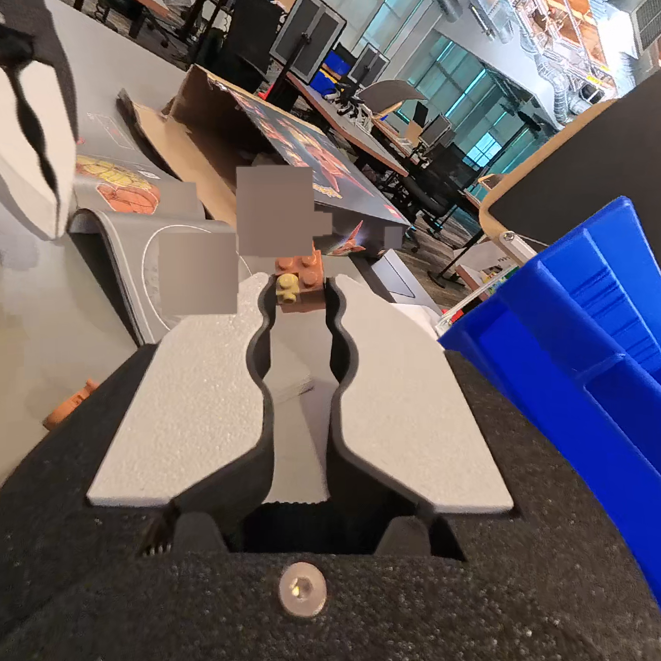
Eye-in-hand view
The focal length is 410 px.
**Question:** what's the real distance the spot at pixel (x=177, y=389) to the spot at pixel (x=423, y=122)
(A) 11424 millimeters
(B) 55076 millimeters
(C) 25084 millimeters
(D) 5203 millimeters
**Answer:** D

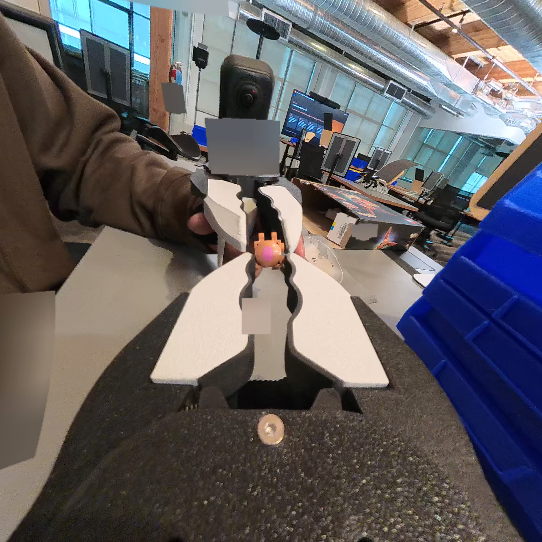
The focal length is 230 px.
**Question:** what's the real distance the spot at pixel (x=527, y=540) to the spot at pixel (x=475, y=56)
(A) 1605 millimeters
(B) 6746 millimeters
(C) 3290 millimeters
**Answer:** B

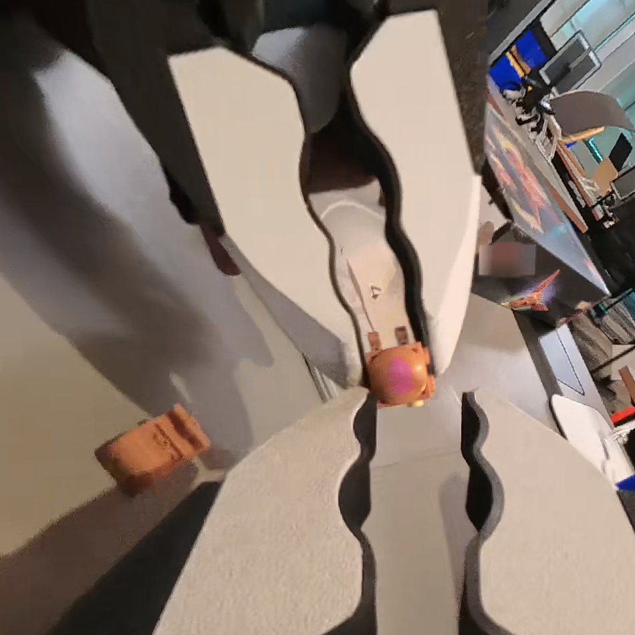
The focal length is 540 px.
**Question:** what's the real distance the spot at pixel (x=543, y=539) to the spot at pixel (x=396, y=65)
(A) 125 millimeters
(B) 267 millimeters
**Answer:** A

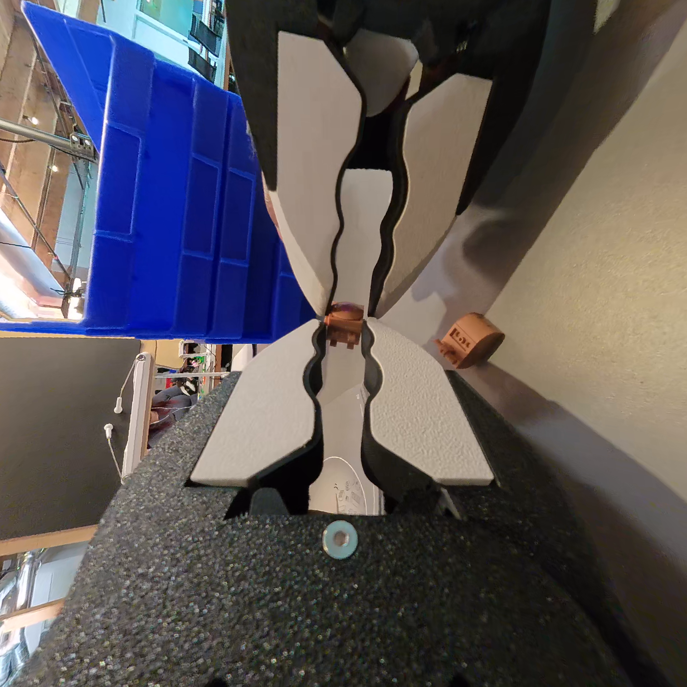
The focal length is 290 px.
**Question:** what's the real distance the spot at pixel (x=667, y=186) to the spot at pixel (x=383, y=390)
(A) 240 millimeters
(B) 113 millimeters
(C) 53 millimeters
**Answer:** B

